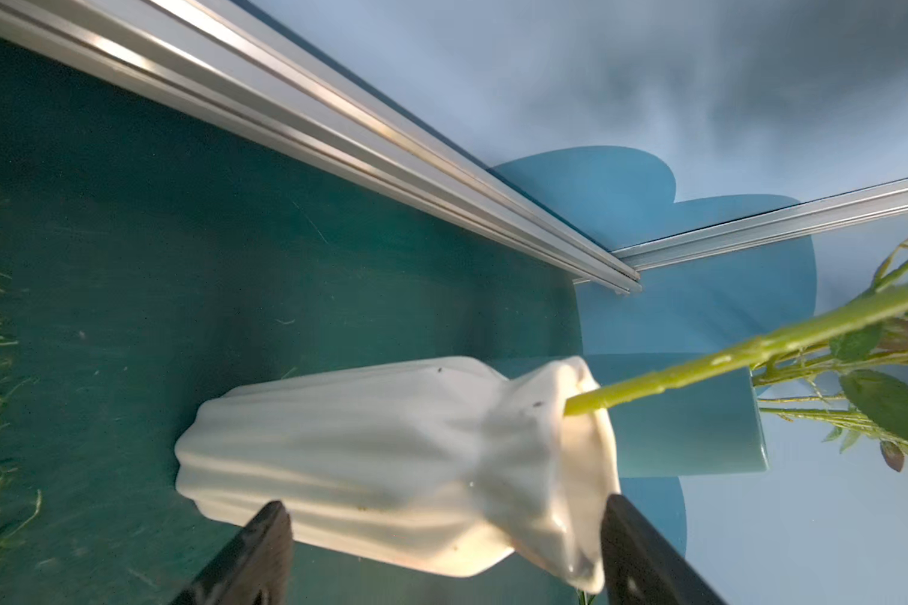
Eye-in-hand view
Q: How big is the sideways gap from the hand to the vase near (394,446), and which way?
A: 1.4cm left
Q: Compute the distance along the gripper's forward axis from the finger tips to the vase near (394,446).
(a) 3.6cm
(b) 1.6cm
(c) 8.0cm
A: b
